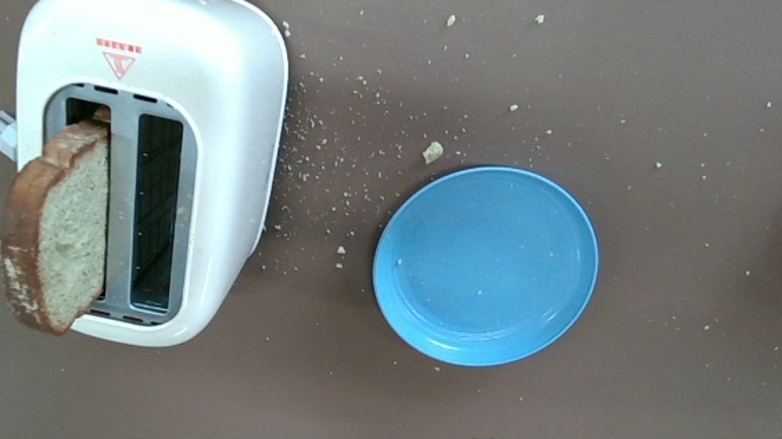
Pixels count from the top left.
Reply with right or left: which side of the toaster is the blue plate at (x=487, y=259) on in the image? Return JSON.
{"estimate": "right"}
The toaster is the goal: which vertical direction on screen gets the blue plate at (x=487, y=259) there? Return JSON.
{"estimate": "up"}
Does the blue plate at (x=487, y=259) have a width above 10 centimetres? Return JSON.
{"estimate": true}
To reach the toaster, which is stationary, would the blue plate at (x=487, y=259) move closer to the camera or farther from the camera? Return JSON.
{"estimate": "closer"}
